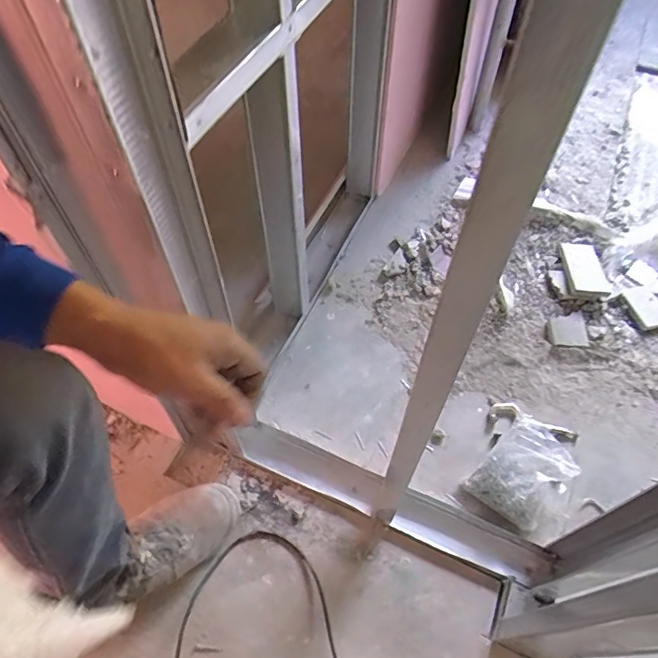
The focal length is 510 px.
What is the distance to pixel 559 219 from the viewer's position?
1.236 meters

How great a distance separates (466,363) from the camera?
1.034m

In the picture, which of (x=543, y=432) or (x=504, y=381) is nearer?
(x=543, y=432)

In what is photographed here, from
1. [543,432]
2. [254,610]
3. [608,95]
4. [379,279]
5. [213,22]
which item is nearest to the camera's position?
[213,22]

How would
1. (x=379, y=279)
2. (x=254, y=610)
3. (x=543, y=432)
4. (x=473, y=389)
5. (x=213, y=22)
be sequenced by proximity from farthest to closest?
(x=379, y=279), (x=473, y=389), (x=543, y=432), (x=254, y=610), (x=213, y=22)

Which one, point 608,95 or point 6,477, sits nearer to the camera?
point 6,477

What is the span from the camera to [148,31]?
0.381m

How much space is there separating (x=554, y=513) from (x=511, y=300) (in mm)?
442

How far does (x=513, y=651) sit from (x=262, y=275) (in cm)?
78.0

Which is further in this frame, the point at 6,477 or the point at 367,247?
the point at 367,247

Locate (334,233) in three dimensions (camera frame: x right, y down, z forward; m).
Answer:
(0.013, -0.239, 1.257)

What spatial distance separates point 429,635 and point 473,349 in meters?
0.527

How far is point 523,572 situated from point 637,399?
420 mm

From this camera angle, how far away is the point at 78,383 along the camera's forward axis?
502mm

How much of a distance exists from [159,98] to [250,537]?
0.697 m

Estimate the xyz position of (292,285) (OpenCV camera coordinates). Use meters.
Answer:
(-0.072, -0.086, 1.004)

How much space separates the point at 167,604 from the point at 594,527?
659 millimetres

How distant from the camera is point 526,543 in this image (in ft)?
2.826

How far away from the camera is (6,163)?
426 millimetres

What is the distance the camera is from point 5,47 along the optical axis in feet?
1.187

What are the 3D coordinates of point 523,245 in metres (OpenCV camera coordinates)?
(0.463, -0.200, 1.204)

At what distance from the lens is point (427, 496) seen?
2.973 ft

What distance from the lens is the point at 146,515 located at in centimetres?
81.9
